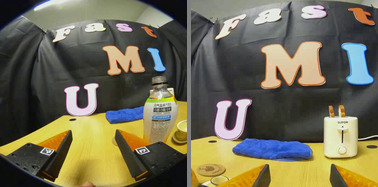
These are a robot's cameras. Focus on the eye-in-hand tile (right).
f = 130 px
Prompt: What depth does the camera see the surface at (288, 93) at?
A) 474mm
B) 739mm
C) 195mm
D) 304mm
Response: B) 739mm

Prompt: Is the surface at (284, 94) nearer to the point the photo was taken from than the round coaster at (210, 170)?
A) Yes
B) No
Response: B) No

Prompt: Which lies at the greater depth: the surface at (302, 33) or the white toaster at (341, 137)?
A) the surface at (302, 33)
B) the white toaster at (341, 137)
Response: A) the surface at (302, 33)

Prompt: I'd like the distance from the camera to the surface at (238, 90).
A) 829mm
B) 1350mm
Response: A) 829mm

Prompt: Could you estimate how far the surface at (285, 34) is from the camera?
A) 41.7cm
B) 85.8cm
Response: B) 85.8cm

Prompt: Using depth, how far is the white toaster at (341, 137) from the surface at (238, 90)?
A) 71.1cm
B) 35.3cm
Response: A) 71.1cm

